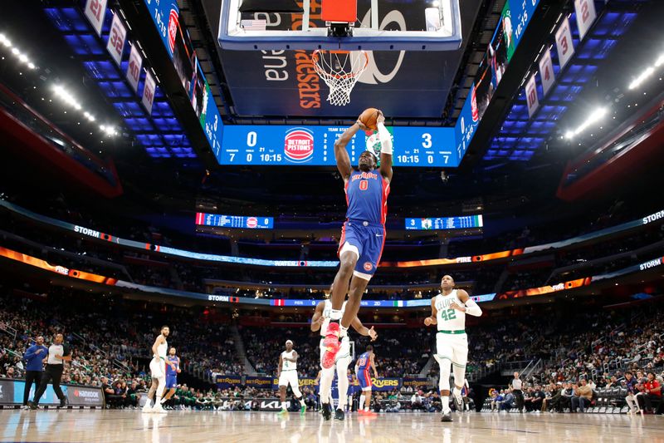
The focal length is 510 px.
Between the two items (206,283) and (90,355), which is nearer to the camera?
(90,355)

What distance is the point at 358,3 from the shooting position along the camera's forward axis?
28.2 feet

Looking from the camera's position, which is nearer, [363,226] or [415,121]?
[363,226]

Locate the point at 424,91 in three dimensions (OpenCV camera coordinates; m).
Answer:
(3.33, -4.69, 18.28)

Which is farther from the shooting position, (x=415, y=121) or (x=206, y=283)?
(x=206, y=283)

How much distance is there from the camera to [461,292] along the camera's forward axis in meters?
7.65

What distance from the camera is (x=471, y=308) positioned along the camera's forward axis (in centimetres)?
737

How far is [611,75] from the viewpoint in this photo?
1970cm

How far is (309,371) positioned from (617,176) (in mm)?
21154

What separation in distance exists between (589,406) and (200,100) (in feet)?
54.9

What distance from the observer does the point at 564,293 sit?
32.0 meters

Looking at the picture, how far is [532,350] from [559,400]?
1378cm

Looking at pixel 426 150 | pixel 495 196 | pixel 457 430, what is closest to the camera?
pixel 457 430

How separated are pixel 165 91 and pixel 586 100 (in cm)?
1641

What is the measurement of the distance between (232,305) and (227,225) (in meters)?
5.91

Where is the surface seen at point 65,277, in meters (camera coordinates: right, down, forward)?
(-15.03, 3.14, 28.67)

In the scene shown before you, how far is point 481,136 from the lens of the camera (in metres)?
17.8

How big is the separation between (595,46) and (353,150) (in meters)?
8.19

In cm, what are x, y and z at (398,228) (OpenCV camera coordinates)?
(492, 55, 3741)

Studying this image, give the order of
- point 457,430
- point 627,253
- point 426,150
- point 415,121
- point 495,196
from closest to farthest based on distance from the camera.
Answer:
1. point 457,430
2. point 426,150
3. point 415,121
4. point 627,253
5. point 495,196

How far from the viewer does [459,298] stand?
7719 mm

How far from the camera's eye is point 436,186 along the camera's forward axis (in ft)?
117

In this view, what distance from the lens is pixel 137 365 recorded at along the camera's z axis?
2786cm
